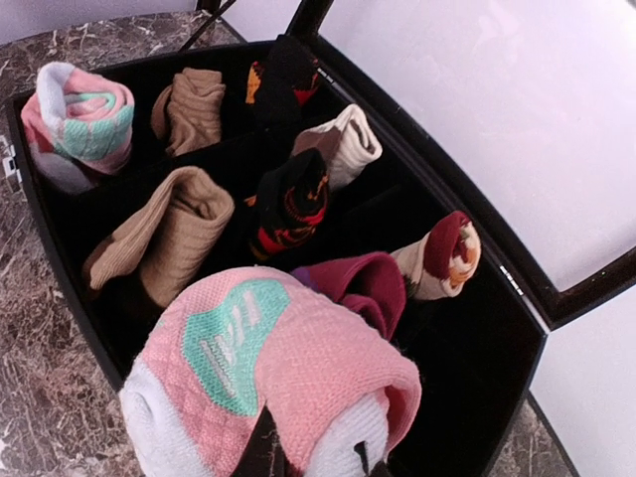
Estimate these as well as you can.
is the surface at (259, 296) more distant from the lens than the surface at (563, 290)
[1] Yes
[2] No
[2] No
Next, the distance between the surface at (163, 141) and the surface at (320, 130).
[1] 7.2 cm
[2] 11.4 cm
[2] 11.4 cm
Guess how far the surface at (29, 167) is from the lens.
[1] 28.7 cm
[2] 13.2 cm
[2] 13.2 cm
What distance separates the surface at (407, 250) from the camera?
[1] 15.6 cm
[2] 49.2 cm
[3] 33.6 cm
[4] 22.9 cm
[4] 22.9 cm
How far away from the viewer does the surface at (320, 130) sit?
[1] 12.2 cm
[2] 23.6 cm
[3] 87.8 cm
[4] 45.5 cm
[2] 23.6 cm
